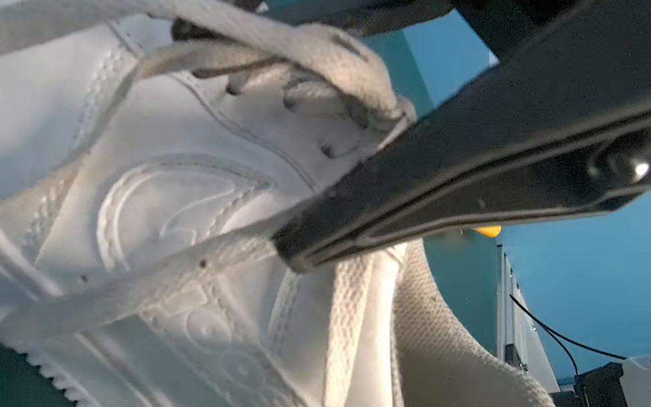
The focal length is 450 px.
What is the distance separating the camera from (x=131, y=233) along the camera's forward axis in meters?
0.100

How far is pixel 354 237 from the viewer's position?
0.091 m

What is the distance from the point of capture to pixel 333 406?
0.106m

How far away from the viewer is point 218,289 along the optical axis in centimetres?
10.5

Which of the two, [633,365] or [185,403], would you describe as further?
[633,365]

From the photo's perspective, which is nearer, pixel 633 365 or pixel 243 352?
pixel 243 352

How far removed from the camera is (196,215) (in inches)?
4.06

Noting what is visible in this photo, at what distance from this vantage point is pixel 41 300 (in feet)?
0.337

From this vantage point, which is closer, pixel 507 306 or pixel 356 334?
pixel 356 334

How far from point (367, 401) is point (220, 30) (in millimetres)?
84

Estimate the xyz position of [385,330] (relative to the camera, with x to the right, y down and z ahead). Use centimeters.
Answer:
(1.4, 2.7, 10.9)

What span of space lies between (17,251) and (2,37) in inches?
1.64

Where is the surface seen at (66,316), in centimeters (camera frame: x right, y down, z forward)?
(-5.7, 2.3, 10.2)

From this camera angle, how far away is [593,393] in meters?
0.472

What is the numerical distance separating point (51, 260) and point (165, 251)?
24 mm

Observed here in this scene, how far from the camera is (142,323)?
10.7 centimetres

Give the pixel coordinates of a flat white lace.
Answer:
(346, 327)
